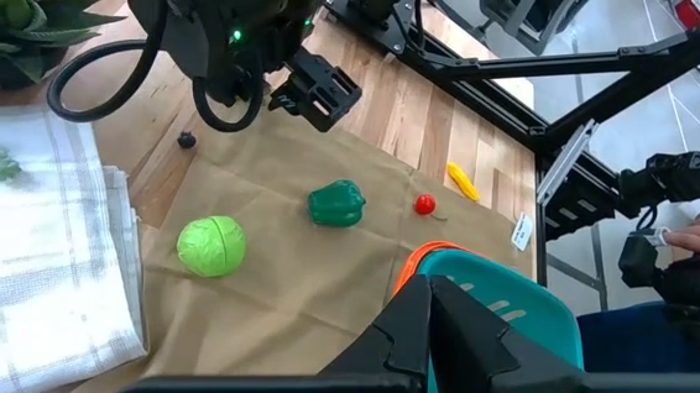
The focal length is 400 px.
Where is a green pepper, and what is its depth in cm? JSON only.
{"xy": [337, 202], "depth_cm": 39.2}
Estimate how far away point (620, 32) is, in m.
3.818
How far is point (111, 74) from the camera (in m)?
0.353
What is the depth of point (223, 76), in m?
0.264
